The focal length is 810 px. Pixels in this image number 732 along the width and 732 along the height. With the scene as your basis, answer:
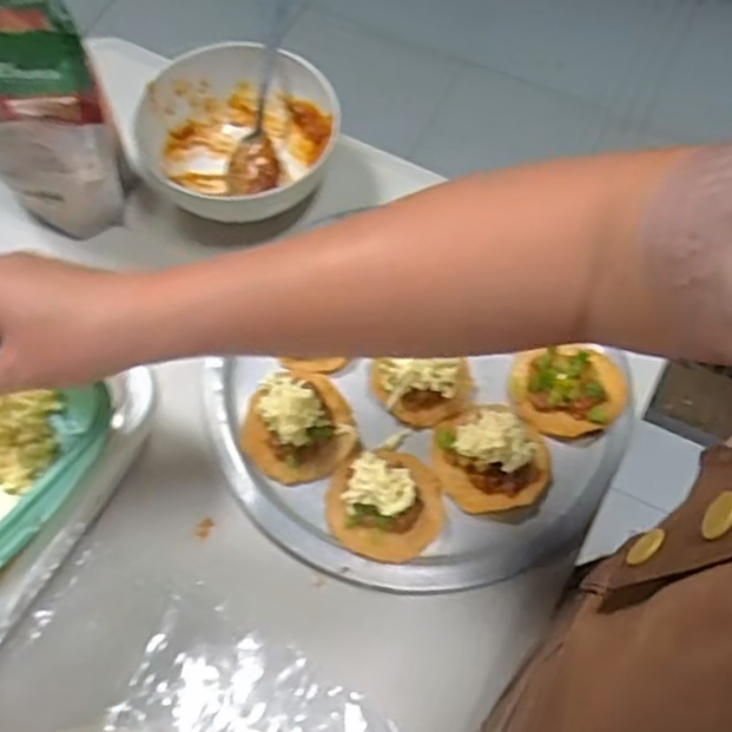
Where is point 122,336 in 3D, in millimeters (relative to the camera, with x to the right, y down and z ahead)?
(-110, -13, 356)

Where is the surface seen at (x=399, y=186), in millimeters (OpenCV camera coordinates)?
(28, -158, 727)

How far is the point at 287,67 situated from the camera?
68.4cm

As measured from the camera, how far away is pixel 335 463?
572 millimetres

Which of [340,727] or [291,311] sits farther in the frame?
[340,727]

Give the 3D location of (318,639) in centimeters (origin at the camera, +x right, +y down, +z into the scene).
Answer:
(-3.1, 18.2, 52.7)

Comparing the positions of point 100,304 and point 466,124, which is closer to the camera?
point 100,304

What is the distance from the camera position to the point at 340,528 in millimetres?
552

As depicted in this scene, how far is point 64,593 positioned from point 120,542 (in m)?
0.050

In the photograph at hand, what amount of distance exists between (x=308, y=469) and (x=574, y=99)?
165.4cm

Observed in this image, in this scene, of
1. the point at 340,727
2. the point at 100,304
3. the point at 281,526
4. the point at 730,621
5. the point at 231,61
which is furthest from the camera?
the point at 231,61

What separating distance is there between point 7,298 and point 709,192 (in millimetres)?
287

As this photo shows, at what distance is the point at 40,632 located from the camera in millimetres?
520

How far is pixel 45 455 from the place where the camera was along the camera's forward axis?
479mm

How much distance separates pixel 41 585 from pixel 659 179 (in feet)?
1.487

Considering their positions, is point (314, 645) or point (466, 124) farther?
point (466, 124)

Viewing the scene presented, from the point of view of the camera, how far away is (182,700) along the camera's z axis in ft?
1.635

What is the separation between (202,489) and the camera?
22.45 inches

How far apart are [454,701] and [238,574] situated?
16.5cm

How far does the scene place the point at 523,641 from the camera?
52.5 cm

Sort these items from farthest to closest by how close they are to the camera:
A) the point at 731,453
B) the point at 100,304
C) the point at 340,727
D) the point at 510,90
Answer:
1. the point at 510,90
2. the point at 340,727
3. the point at 100,304
4. the point at 731,453

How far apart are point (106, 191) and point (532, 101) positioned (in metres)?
1.554

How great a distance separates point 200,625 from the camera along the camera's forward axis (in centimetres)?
52.9
